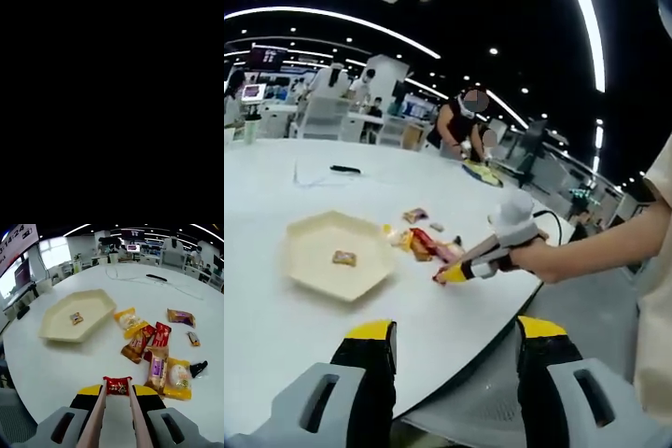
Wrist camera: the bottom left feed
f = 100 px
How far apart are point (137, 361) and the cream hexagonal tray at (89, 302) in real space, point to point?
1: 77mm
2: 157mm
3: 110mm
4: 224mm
4
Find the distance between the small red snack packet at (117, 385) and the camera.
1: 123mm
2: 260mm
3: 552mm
1
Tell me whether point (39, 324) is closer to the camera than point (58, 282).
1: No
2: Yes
2
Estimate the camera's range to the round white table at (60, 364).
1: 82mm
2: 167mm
2
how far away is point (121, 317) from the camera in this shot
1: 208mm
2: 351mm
1
